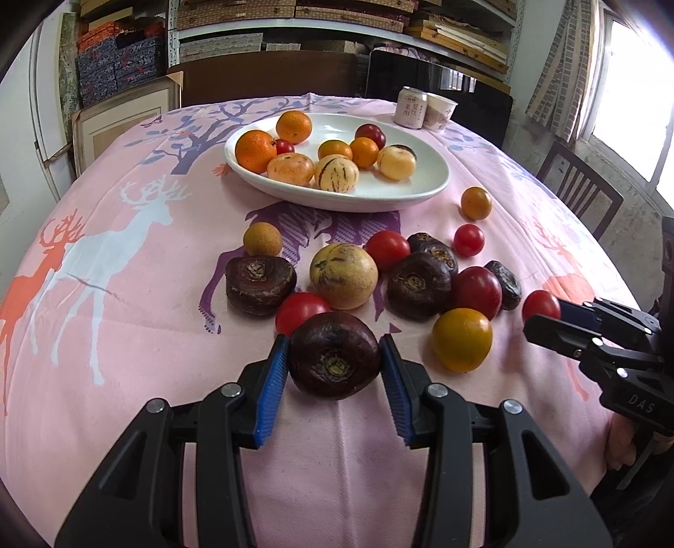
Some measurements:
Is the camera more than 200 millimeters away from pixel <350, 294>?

No

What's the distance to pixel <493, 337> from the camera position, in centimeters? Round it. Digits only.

16

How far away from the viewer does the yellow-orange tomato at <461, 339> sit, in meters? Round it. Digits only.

0.12

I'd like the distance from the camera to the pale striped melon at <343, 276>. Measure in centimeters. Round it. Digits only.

14

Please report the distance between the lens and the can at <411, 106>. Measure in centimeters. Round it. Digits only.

44

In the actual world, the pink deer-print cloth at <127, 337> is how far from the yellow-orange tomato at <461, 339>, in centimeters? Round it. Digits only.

20

